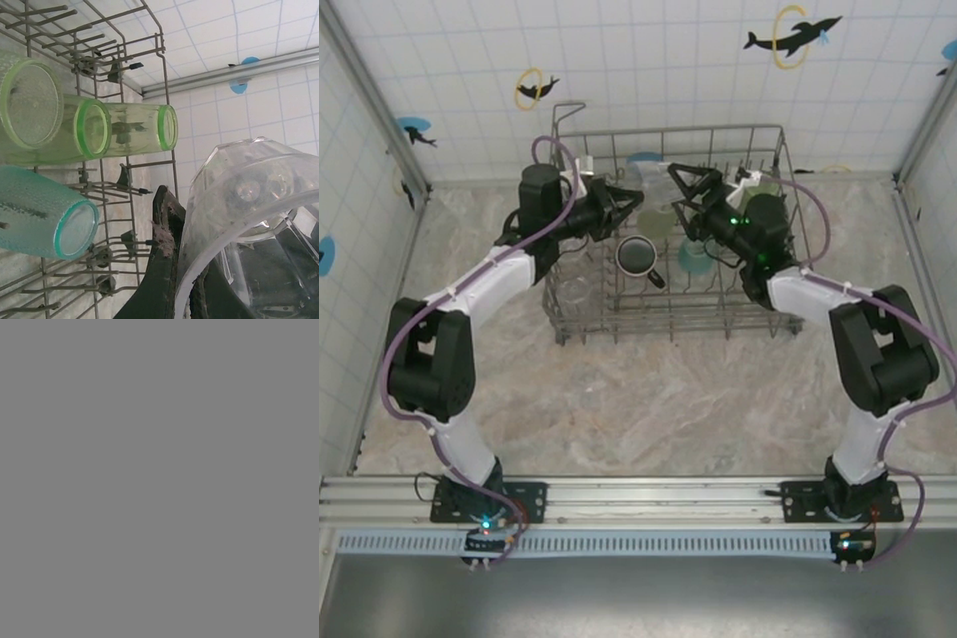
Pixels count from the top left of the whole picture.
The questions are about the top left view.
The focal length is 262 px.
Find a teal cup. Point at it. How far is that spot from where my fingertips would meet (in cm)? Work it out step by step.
Where the fingertips would meet: at (183, 250), depth ≈ 9.6 cm
Teal cup: at (48, 212), depth ≈ 21.3 cm
Forward = object depth - fingertip depth = 21.3 - 9.6 = 11.7 cm
Right of the fingertips ≈ -10.9 cm
Down from the fingertips ≈ 1.0 cm
Distance = √(forward² + right² + down²) = √(11.7² + (-10.9)² + 1.0²) = 16.0 cm
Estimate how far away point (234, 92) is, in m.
0.735
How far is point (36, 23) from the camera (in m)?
0.340
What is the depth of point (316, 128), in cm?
67.1
